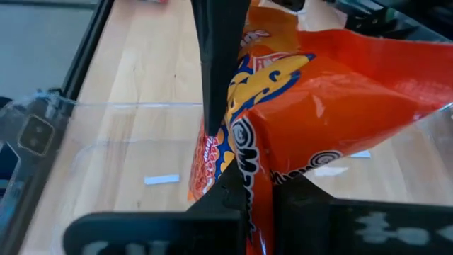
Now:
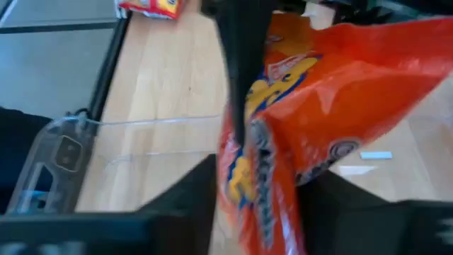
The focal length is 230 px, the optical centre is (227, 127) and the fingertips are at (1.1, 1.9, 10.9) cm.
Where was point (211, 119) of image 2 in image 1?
[198, 106]
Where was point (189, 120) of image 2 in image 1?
[173, 107]
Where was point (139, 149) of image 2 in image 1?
[117, 135]
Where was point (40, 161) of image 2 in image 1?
[3, 140]
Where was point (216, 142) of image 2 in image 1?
[197, 135]
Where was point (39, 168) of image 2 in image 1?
[0, 148]
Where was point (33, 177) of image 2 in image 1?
out of view
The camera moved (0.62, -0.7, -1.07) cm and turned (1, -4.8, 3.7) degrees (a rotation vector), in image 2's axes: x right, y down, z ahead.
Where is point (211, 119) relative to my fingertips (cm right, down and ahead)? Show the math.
In image 1: (198, 106)
Lens distortion: small
Without the rotation = (198, 106) rotated by (-1, 4.8, -3.7) degrees = (216, 111)
Parallax in y = 111 - 119 = -8 px, too small to triangulate
Depth by eye ≈ 35.4 cm
Right of the camera = (x - centre x) · depth / focal length = (211 - 227) · 35.4 / 230 = -2.5 cm
Down from the camera = (y - centre y) · depth / focal length = (119 - 127) · 35.4 / 230 = -1.2 cm
Offset = (right, down, depth) - fingertips = (-2.5, -1.2, 35.4) - (1.1, 1.9, 10.9) = (-3.6, -3.1, 24.5) cm
Is that point where the fingertips would close? no
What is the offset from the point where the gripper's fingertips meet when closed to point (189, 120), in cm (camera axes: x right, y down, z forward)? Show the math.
In image 1: (173, 107)
Lens distortion: small
Without the rotation = (173, 107) rotated by (-1, 4.8, -3.7) degrees = (192, 114)
Parallax in y = 114 - 120 = -6 px, too small to triangulate
Depth by eye ≈ 35.6 cm
Right of the camera = (x - centre x) · depth / focal length = (189 - 227) · 35.6 / 230 = -5.9 cm
Down from the camera = (y - centre y) · depth / focal length = (120 - 127) · 35.6 / 230 = -1.1 cm
Offset = (right, down, depth) - fingertips = (-5.9, -1.1, 35.6) - (1.1, 1.9, 10.9) = (-7.0, -3.0, 24.7) cm
Is that point where the fingertips would close? no
